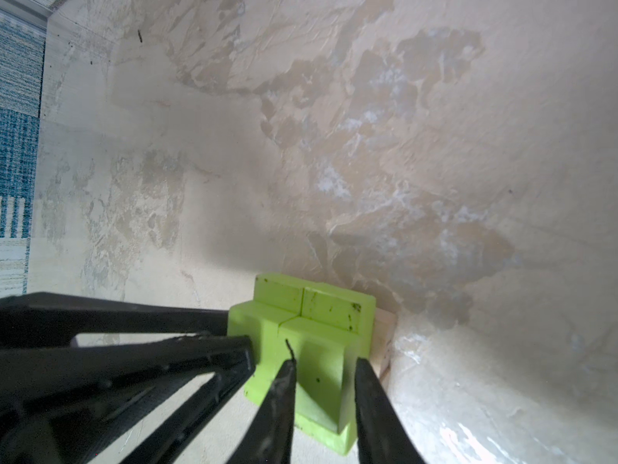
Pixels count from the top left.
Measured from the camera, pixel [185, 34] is 0.230 m away.
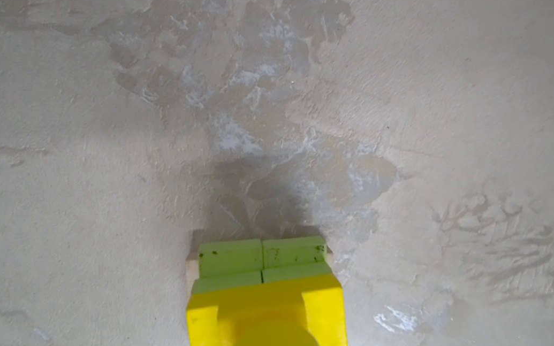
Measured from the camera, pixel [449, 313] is 0.209 m away.
